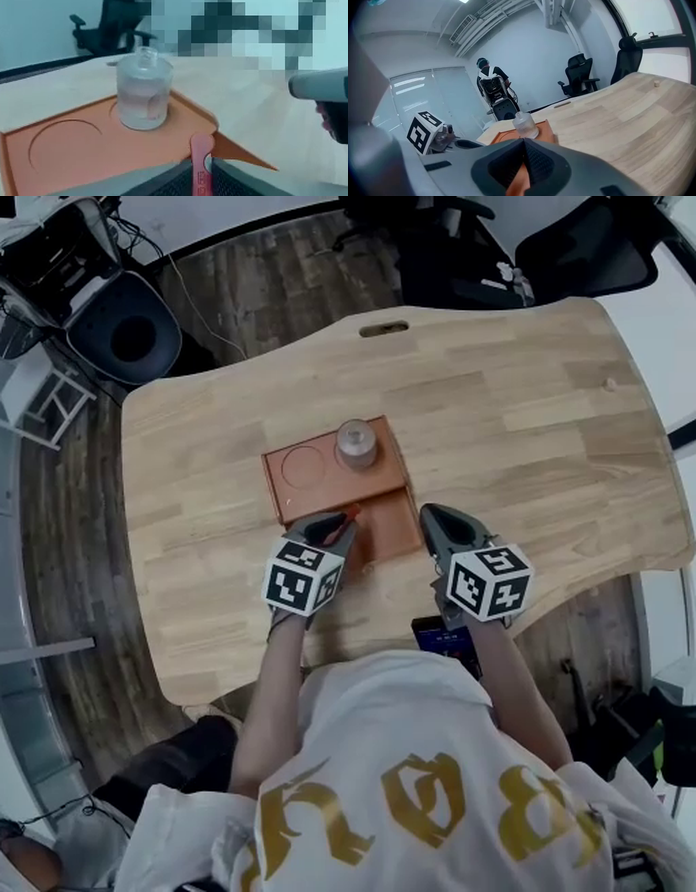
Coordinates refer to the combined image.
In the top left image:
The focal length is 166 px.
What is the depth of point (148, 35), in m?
1.313
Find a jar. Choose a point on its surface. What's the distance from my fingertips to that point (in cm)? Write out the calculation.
Where the fingertips would meet: pixel (206, 154), depth ≈ 11.0 cm
Jar: pixel (144, 89), depth ≈ 17.1 cm
Ahead = object depth - fingertip depth = 17.1 - 11.0 = 6.1 cm
Right of the fingertips ≈ -6.1 cm
Down from the fingertips ≈ -4.2 cm
Distance = √(ahead² + right² + down²) = √(6.1² + (-6.1)² + (-4.2)²) = 9.6 cm
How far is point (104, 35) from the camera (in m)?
1.306
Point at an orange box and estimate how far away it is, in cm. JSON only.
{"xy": [58, 155], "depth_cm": 13.4}
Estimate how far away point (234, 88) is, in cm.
52.7
